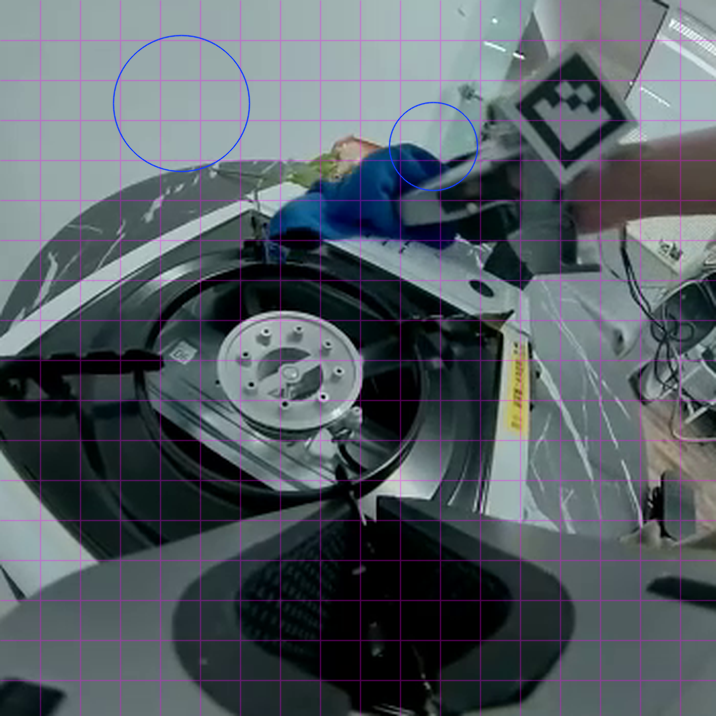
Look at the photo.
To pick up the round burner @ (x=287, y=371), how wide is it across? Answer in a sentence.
The width of the round burner @ (x=287, y=371) is 67 mm.
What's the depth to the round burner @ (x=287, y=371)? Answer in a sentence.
The distance from the camera to the round burner @ (x=287, y=371) is 140 mm.
